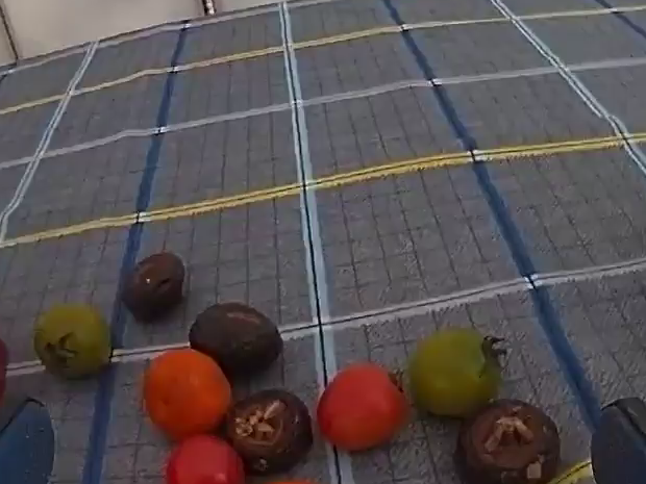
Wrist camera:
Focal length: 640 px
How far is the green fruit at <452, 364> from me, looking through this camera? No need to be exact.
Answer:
23 cm.
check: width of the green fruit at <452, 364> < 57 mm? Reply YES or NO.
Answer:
YES.
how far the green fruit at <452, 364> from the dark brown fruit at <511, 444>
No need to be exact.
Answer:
4 cm.
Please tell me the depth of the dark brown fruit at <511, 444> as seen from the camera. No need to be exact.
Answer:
21 cm.
